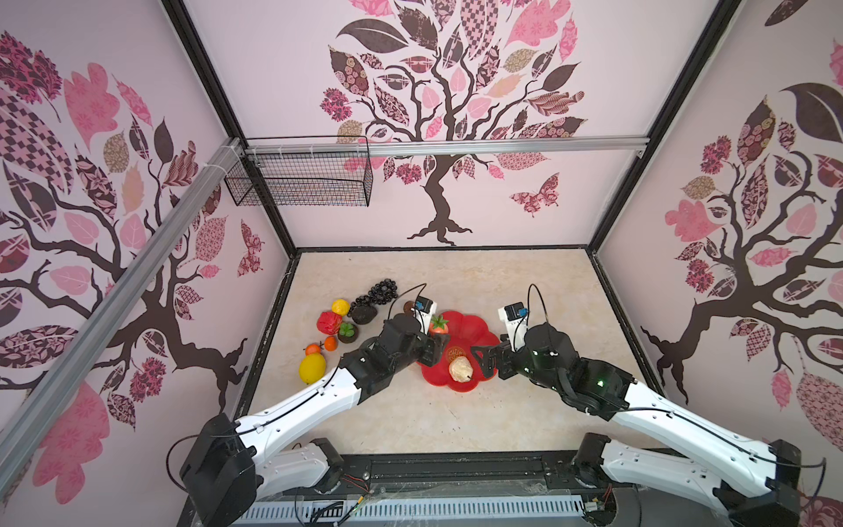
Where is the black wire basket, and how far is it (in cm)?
(260, 180), 100.2 cm
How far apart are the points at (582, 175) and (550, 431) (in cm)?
81.0
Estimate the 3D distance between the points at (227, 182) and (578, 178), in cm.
106.6
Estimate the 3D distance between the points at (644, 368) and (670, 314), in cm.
23.7
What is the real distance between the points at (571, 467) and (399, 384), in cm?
47.1
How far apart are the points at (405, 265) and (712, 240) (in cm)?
88.6
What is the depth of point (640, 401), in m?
0.480
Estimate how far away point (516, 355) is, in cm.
62.5
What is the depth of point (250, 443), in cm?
41.8
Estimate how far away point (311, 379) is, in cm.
87.0
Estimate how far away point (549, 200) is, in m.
1.151
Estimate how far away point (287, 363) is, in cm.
94.0
